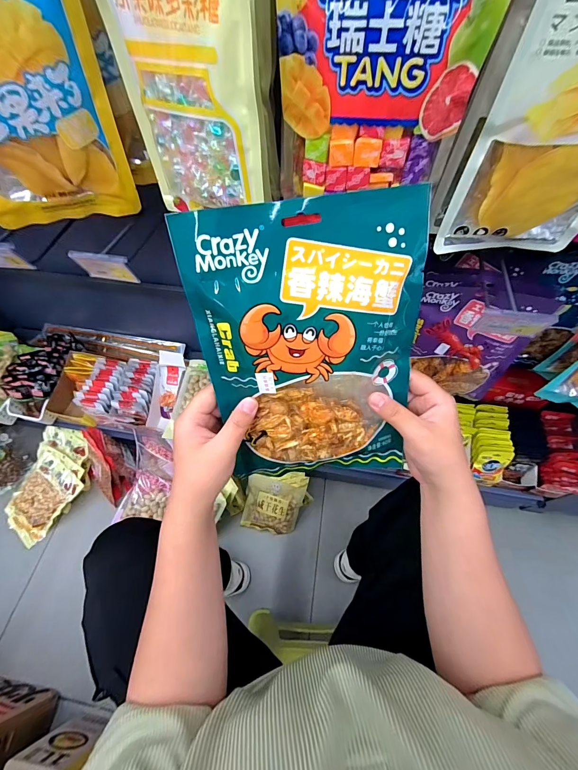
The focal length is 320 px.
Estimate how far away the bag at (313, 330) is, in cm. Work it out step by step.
Opposite edges: (309, 197), (308, 468)
Physical size: about 24.9 cm
Size in pixels = sqrt((309 - 308)^2 + (468 - 197)^2) = 271 px
Distance from the camera = focal length * physical size / size in pixels = 320 * 24.9 / 271 = 29.4 cm
